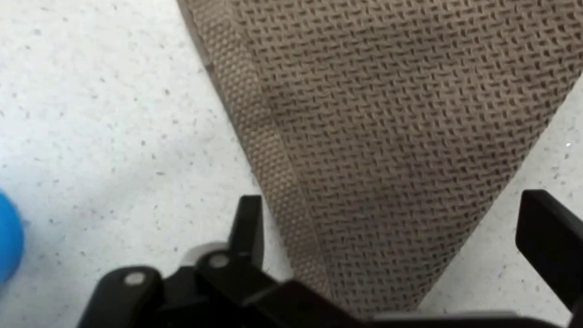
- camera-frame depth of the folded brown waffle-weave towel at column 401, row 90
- 200 mm
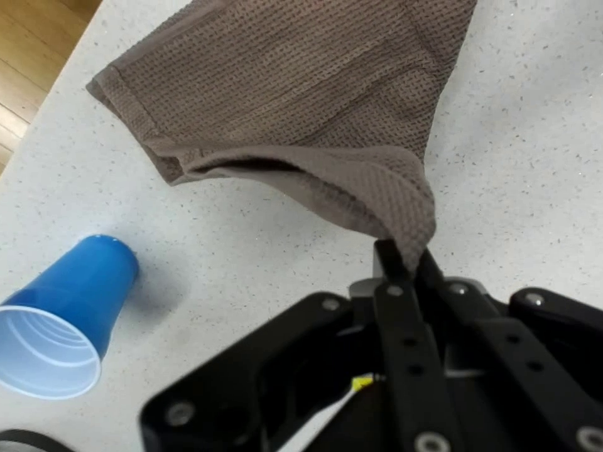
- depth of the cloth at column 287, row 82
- 317 mm
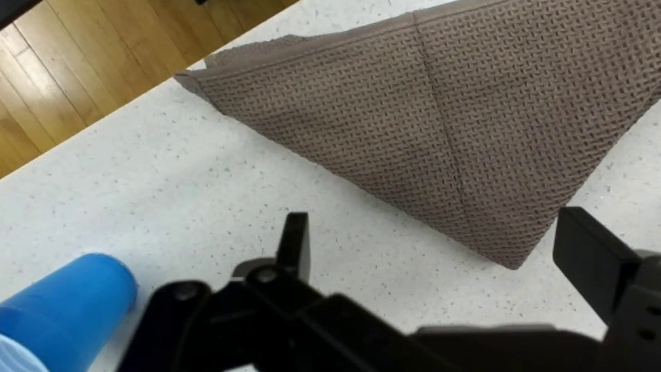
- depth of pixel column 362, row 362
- 78 mm
